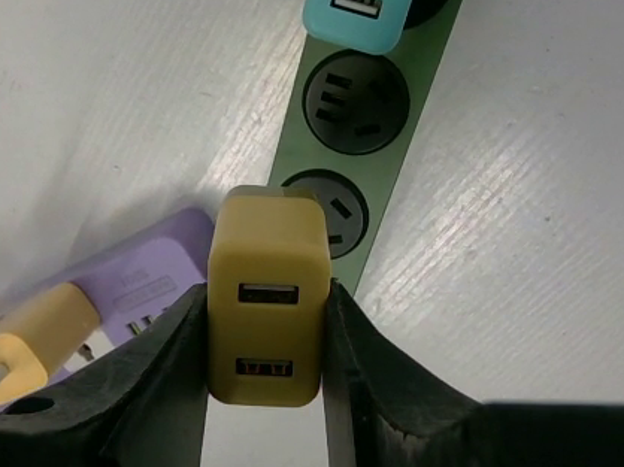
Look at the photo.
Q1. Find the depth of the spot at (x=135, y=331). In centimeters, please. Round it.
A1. 26 cm

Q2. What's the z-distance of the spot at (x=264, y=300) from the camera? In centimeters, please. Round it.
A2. 13 cm

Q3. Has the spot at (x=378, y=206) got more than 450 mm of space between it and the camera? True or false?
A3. False

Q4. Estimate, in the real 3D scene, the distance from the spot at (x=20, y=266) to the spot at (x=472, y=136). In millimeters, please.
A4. 231 mm

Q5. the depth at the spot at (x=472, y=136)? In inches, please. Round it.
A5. 9 in

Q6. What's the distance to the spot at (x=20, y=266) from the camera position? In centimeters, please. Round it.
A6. 30 cm

